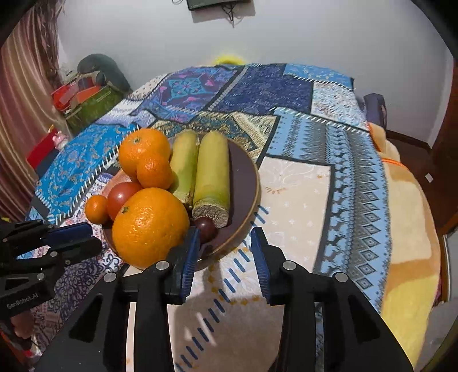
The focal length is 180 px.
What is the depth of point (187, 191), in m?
0.161
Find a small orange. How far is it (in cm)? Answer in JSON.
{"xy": [96, 209], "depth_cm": 15.2}
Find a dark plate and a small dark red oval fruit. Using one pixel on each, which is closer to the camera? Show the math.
Dark plate: pixel (244, 174), depth ≈ 18.4 cm
Small dark red oval fruit: pixel (207, 229), depth ≈ 14.1 cm
Comparison: 14.1 < 18.4
Closer: small dark red oval fruit
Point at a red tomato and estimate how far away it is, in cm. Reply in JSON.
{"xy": [120, 194], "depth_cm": 15.4}
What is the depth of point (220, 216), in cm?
14.5
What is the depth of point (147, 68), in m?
1.070
